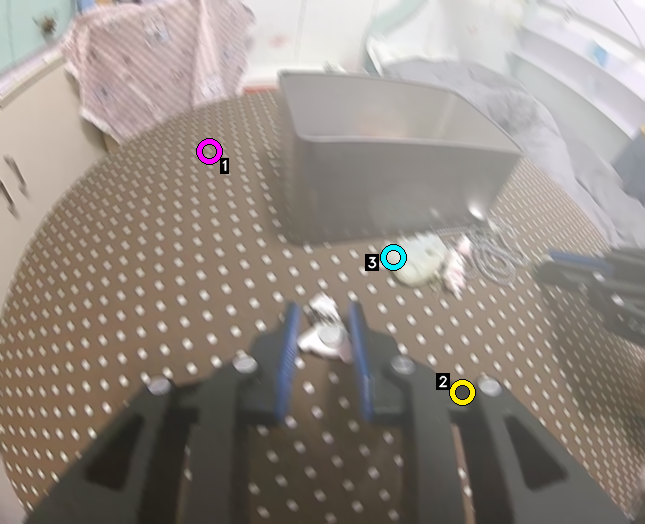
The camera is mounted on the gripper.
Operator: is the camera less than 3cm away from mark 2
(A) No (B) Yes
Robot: (A)
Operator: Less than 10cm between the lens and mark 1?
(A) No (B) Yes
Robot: (A)
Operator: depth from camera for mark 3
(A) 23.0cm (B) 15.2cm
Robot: (B)
